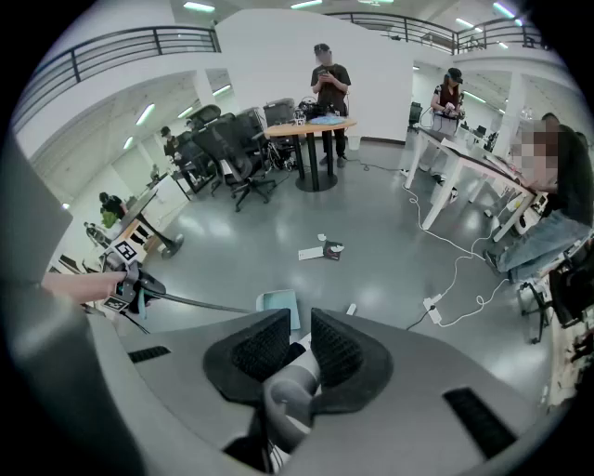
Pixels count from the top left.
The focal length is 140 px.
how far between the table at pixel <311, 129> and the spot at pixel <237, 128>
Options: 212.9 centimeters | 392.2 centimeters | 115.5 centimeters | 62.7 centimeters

212.9 centimeters

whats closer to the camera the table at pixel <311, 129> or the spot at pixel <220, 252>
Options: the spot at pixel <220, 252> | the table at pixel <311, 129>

the table at pixel <311, 129>

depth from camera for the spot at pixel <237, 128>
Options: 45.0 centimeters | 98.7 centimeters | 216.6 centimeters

216.6 centimeters

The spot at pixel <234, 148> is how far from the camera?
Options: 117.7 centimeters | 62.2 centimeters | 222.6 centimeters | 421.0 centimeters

117.7 centimeters

